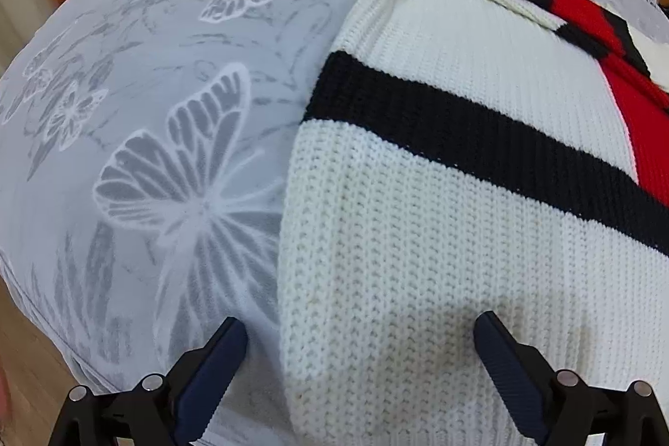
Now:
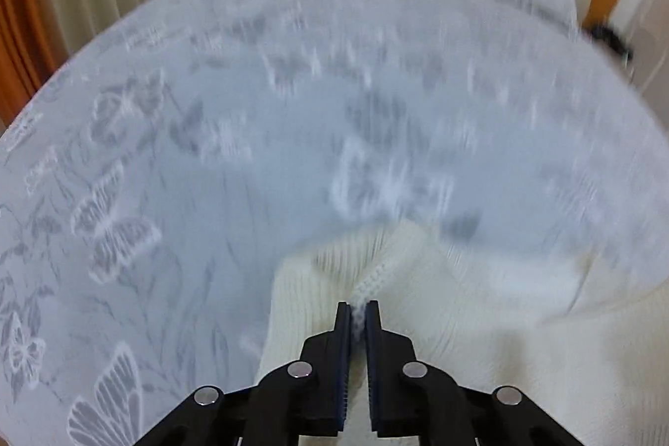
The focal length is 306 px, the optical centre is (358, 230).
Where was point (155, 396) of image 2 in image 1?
[270, 109]
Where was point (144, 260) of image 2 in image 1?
[283, 3]
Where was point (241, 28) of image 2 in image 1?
out of view
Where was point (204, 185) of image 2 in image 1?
out of view
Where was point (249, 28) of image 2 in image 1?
out of view
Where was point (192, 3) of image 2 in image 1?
out of view
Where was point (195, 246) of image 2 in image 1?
out of view
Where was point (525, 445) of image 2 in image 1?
on the gripper
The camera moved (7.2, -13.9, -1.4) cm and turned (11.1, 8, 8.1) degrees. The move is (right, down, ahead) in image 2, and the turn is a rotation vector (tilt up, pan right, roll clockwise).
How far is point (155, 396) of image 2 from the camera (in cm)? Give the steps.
Match in image 1: (270, 109)
Lens distortion: too large to triangulate
Depth ≈ 15.3 cm
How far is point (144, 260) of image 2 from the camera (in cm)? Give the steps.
Match in image 1: (283, 3)
Lens distortion: too large to triangulate
Depth ≈ 19.8 cm
